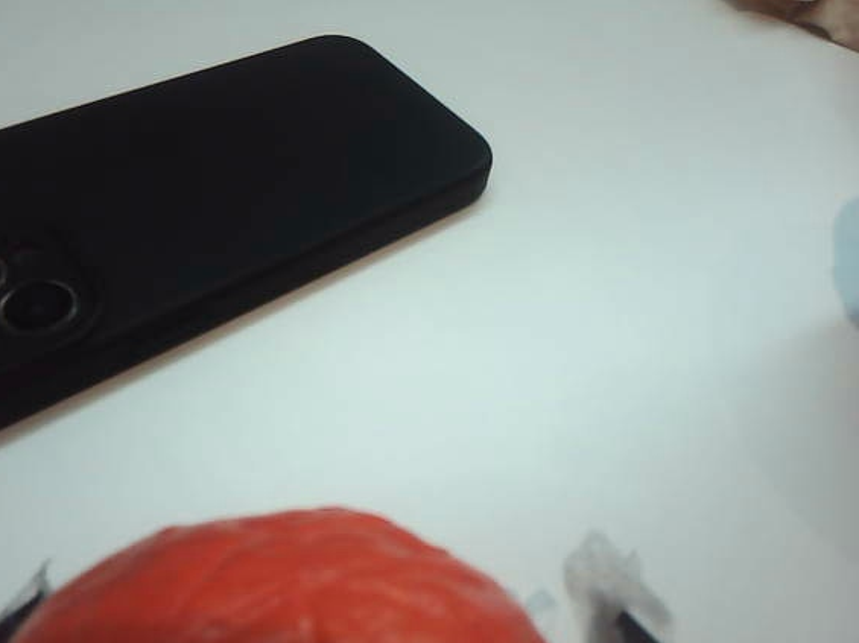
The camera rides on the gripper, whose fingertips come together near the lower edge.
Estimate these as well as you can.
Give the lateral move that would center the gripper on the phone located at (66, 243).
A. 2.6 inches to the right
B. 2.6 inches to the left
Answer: B. 2.6 inches to the left
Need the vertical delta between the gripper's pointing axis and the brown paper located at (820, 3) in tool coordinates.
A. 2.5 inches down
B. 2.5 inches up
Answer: B. 2.5 inches up
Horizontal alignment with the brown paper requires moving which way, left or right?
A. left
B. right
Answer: B. right
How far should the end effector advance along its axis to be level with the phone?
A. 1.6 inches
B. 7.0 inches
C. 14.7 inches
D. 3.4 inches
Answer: D. 3.4 inches
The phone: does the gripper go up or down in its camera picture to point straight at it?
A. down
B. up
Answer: B. up
